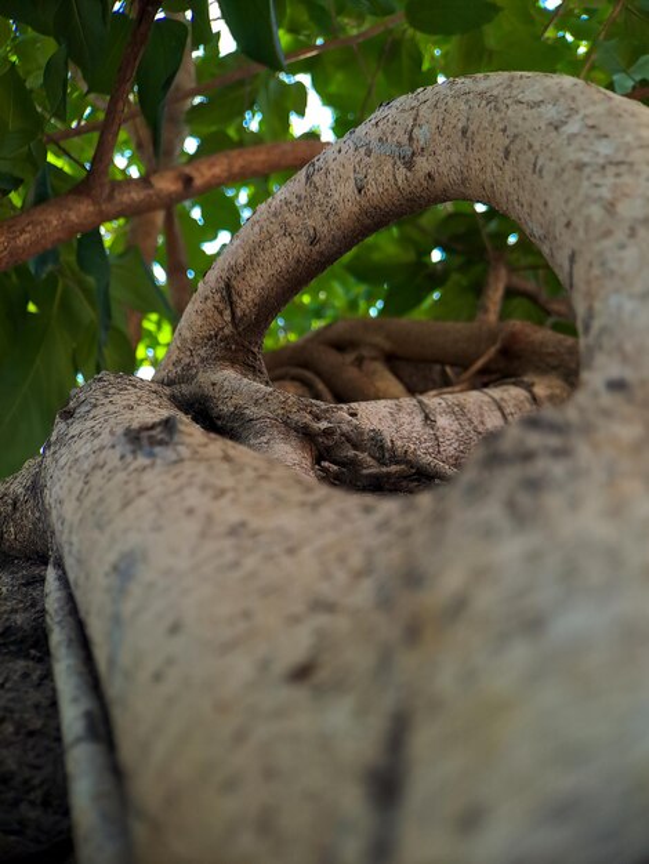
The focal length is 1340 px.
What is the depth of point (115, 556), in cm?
58.5
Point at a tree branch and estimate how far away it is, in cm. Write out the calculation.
Position in the image: (430, 181)
Edge pixels: (177, 330), (645, 123)
Span in the image = √((645 - 177)² + (330 - 123)²) = 512 px
Real span ≈ 28.4 cm
Depth = focal length × real span / span in the image = 1340 × 28.4 / 512 = 74.3 cm
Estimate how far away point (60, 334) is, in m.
1.198
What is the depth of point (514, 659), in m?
0.488
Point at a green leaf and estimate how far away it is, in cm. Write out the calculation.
Position in the image: (159, 72)
Edge pixels: (156, 152), (169, 18)
Span in the image = √((169 - 156)² + (152 - 18)²) = 135 px
Real span ≈ 9.7 cm
Depth = focal length × real span / span in the image = 1340 × 9.7 / 135 = 96.3 cm
